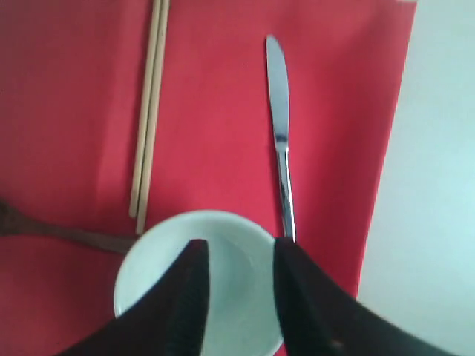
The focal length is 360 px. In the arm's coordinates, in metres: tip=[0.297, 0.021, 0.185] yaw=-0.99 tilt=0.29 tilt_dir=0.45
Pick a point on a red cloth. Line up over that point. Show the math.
Red cloth: pixel (73, 55)
Going straight down, the gripper lands at: (224, 187)
Gap right in the image ≈ -0.130 m
Gap up in the image ≈ 0.108 m
Image right, in the arm's axes = (cos(yaw), sin(yaw)) = (cos(-0.99), sin(-0.99)) = (0.549, -0.836)
Image up, in the arm's axes = (-sin(yaw), cos(yaw)) = (0.836, 0.549)
Move = gap right × image right + gap up × image up = -0.130 × (0.549, -0.836) + 0.108 × (0.836, 0.549) = (0.019, 0.168) m
New position = tip + move = (0.297, 0.021) + (0.019, 0.168) = (0.316, 0.189) m
Distance to move = √(0.019² + 0.168²) = 0.169 m
Lined up already (within 0.02 m)? 0.169 ≥ 0.02, so no
